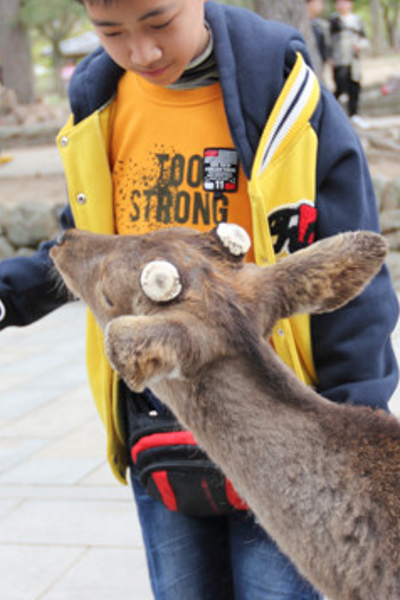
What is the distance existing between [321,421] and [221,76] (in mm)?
717

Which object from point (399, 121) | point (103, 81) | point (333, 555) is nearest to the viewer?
point (333, 555)

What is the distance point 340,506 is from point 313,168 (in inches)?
26.3

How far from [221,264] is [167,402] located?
0.30 metres

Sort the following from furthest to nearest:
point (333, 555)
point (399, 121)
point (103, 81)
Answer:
1. point (399, 121)
2. point (103, 81)
3. point (333, 555)

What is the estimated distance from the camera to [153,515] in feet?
7.67

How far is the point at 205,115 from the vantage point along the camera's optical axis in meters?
2.26

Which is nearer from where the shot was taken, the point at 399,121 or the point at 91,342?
the point at 91,342

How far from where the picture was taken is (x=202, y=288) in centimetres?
198

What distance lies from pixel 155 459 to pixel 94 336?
1.06 feet

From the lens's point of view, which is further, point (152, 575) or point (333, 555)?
point (152, 575)

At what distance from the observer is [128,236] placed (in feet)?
6.97

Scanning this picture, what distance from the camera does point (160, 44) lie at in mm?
2111

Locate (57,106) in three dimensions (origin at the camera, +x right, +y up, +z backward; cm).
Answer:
(-345, 469, -2578)

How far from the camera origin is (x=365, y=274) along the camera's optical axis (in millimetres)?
1963

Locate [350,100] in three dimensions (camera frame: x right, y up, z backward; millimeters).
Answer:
(2230, 2967, -15874)

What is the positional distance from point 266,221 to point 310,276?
0.23 metres

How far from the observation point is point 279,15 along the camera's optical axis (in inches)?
447

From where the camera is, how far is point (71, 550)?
4.46 meters

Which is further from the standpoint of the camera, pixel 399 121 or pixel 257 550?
pixel 399 121

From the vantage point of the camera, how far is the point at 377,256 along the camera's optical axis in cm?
196

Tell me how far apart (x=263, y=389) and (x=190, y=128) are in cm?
60

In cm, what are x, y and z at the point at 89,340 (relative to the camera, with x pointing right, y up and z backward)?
(-25, -9, -238)
